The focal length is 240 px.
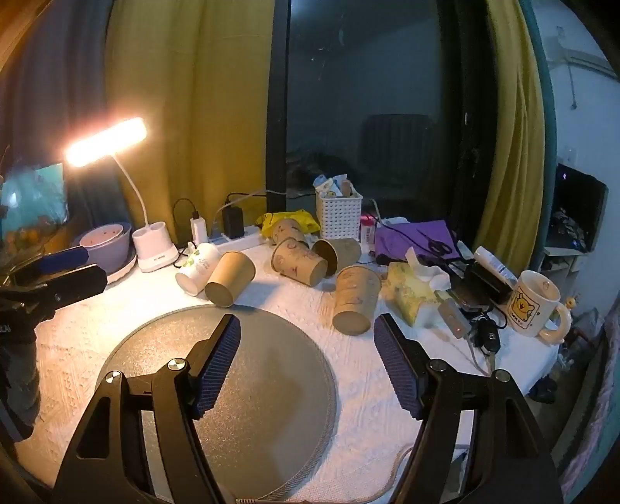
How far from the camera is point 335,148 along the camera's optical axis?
2.449 feet

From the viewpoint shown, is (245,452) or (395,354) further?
(245,452)

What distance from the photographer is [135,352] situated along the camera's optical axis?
0.851 ft

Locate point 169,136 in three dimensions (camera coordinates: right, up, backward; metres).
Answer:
(-0.302, 0.260, -0.414)

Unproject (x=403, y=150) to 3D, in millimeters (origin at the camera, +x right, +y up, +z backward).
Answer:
(415, 452, -903)

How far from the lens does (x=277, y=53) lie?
427mm

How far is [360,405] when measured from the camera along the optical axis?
22.6 centimetres

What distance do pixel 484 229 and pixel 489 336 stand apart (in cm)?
79.9

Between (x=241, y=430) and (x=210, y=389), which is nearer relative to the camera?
(x=210, y=389)

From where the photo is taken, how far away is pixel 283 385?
25.0 centimetres

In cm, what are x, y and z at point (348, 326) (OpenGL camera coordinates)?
(5.9, -10.1, -32.2)

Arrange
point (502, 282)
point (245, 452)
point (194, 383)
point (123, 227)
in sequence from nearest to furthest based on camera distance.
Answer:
point (194, 383), point (245, 452), point (502, 282), point (123, 227)

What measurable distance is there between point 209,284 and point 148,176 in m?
0.312

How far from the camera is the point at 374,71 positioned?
0.685 meters

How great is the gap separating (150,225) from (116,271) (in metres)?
0.147

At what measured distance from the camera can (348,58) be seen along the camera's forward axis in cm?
62.0

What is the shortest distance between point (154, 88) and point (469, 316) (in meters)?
0.744

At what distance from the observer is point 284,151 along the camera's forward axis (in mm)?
594

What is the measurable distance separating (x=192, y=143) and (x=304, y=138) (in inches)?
13.52

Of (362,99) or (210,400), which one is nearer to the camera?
(210,400)

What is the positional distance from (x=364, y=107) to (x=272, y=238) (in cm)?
60.6

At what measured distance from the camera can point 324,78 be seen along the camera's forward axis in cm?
61.8

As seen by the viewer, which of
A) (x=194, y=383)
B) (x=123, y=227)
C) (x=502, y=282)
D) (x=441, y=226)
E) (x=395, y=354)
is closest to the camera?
(x=194, y=383)
